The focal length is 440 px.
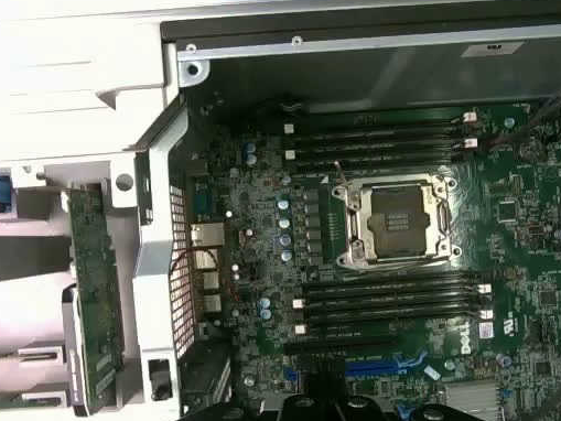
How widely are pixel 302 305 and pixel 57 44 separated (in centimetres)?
30.3

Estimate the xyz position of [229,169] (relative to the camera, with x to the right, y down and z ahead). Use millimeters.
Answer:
(-41, -33, 359)

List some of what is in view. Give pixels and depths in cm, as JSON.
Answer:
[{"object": "motherboard", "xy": [424, 251], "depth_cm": 34.9}]

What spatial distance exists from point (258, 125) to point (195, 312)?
15.7 centimetres

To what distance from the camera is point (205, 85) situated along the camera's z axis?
0.262 m

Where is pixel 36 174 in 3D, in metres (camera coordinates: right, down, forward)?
(-0.139, -0.020, 0.251)

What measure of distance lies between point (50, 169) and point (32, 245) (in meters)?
0.092

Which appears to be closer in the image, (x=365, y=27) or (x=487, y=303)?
(x=365, y=27)

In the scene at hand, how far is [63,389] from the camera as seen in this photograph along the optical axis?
0.342 m

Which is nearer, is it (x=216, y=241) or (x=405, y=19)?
(x=405, y=19)

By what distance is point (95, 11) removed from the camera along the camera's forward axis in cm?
38.2

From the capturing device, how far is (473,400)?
0.339 metres

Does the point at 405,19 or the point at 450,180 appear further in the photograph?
the point at 450,180

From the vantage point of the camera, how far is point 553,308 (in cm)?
34.9

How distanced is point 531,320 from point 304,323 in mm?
190

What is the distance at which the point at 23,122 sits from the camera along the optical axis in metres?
0.378

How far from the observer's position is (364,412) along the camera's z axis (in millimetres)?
101

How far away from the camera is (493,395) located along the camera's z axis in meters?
0.339
